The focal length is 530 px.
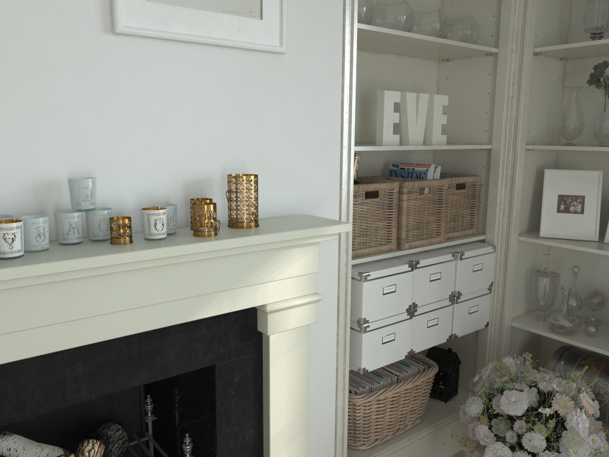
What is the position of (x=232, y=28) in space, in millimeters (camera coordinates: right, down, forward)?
(-193, -537, 1419)

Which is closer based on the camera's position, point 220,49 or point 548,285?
point 220,49

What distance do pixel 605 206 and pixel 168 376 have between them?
6.79ft

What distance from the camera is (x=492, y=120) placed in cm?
234

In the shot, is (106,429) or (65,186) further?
(106,429)

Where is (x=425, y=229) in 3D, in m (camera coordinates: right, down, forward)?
(0.50, 0.01, 2.16)

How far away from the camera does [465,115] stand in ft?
8.05

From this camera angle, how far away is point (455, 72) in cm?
247

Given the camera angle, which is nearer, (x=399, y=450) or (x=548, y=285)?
(x=399, y=450)

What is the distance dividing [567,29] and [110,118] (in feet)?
7.04

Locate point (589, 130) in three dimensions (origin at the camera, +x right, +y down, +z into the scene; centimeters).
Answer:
(130, -45, 242)

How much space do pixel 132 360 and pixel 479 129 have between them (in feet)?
6.00

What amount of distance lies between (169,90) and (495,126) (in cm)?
153

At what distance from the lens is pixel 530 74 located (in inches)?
89.1

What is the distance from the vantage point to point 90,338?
1155mm

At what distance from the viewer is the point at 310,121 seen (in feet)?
5.39

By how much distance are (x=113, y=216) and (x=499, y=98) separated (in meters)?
1.72

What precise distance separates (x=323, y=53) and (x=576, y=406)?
64.1 inches

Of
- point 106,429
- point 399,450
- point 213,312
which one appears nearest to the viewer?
point 213,312

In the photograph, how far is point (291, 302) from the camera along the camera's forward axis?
148 cm

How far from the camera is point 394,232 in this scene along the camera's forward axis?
2068mm

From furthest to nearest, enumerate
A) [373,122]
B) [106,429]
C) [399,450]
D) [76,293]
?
[373,122] > [399,450] > [106,429] > [76,293]

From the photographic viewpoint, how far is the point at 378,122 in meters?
2.05
